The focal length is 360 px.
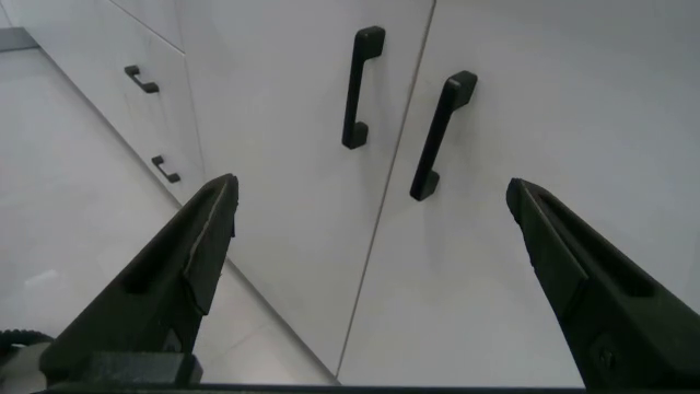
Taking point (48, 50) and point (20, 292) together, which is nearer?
point (20, 292)

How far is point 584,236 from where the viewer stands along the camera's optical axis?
0.296ft

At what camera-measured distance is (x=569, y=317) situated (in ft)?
0.29

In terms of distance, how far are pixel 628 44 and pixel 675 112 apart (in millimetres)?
40

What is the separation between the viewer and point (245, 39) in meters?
0.41

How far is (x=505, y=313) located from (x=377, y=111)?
0.20m

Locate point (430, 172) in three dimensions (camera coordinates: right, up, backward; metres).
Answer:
(0.063, 0.016, -0.267)

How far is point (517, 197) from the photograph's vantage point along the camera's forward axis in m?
0.12

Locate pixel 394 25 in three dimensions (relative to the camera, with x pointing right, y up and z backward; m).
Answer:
(0.036, 0.125, -0.265)

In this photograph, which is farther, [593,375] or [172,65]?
[172,65]

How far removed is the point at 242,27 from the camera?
40.0cm

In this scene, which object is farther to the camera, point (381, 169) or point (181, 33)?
point (181, 33)

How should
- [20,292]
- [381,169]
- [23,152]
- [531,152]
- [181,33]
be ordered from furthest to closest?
[23,152], [20,292], [181,33], [381,169], [531,152]

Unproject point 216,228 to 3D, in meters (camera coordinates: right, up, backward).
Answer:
(-0.037, -0.010, -0.102)

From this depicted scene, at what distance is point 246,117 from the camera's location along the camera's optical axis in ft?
1.56

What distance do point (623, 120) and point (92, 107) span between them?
5.267 ft

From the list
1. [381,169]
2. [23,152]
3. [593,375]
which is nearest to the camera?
[593,375]

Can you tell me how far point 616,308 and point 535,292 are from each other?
0.704 ft

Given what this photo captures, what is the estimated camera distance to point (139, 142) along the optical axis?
957 mm

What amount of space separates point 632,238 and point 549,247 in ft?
0.51

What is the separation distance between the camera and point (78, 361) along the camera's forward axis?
6.0cm

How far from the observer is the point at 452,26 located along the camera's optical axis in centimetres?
23.3

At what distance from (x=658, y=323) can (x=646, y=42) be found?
0.535 feet
